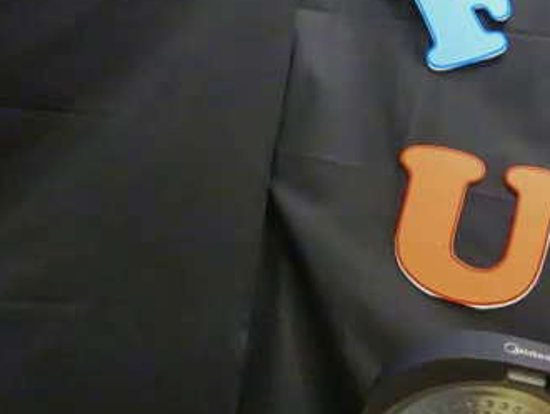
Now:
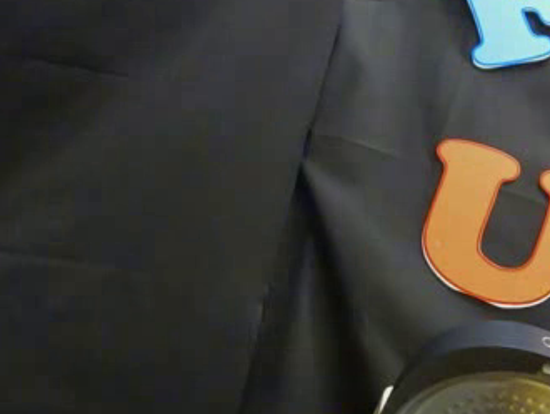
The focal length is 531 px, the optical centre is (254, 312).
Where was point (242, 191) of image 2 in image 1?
[211, 216]
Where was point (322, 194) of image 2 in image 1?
[292, 213]
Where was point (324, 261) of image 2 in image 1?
[301, 278]
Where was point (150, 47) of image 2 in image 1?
[104, 83]
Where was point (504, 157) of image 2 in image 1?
[468, 158]
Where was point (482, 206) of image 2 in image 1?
[451, 209]
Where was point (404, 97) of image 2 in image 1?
[363, 108]
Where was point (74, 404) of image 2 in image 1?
out of view
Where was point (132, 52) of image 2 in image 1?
[86, 89]
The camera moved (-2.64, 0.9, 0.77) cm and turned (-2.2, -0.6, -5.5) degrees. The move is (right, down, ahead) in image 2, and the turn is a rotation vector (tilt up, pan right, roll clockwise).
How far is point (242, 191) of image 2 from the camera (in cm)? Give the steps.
Match in image 1: (211, 216)
Lens distortion: too large to triangulate
Depth by eye ≈ 95.4 cm
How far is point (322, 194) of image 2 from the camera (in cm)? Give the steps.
Match in image 1: (292, 213)
Lens distortion: too large to triangulate
Depth by eye ≈ 101.6 cm
